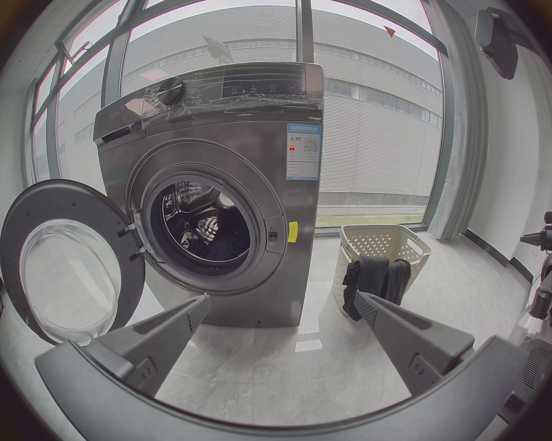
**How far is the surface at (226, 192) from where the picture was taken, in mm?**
315 millimetres.

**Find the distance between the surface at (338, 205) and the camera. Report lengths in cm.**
120.7 centimetres.

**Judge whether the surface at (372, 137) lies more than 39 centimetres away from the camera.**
Yes.

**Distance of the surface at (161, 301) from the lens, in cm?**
50.0 centimetres.

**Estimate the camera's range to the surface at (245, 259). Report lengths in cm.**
41.2 centimetres.

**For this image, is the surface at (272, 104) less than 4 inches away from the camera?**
No.

